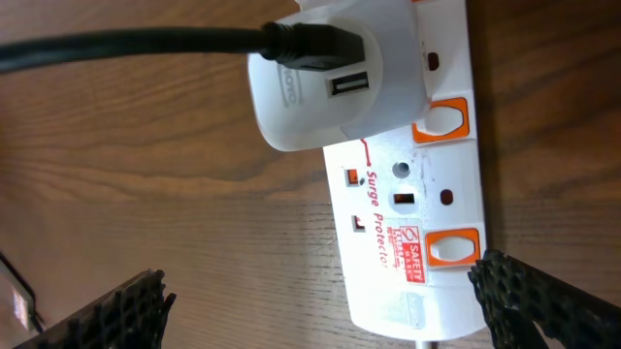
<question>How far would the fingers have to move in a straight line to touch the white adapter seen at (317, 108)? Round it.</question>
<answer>The distance from the fingertips to the white adapter seen at (317, 108) is 0.06m.</answer>
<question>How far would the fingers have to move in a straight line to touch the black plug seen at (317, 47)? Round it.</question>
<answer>The distance from the fingertips to the black plug seen at (317, 47) is 0.07m.</answer>
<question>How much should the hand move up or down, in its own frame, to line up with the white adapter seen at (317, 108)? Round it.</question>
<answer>The gripper's vertical error to the white adapter seen at (317, 108), expressed in its own frame, is 0.05m up.</answer>
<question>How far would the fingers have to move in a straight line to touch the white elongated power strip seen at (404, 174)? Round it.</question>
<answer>The distance from the fingertips to the white elongated power strip seen at (404, 174) is 0.07m.</answer>
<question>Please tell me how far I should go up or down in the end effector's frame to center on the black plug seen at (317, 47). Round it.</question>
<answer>The up/down move of the end effector in its own frame that lines it up with the black plug seen at (317, 47) is 0.07m up.</answer>
